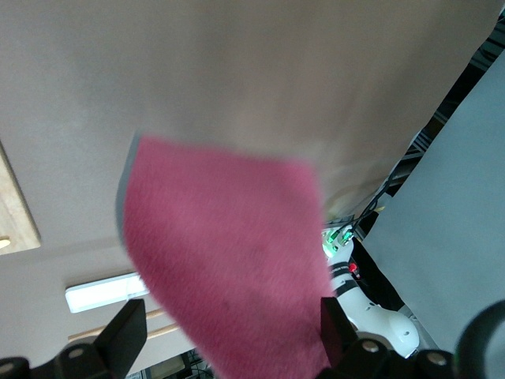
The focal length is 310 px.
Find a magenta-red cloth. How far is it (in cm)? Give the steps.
Position in the image: (222, 227)
Edge pixels: (131, 257), (323, 257)
Size in pixels = 323 - 131 = 192 px
Physical size ≈ 10.9 cm
Depth = focal length · physical size / size in pixels = 310 · 10.9 / 192 = 17.6 cm
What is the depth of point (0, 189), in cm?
40.2
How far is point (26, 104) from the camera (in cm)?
35.3
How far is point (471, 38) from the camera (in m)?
0.60
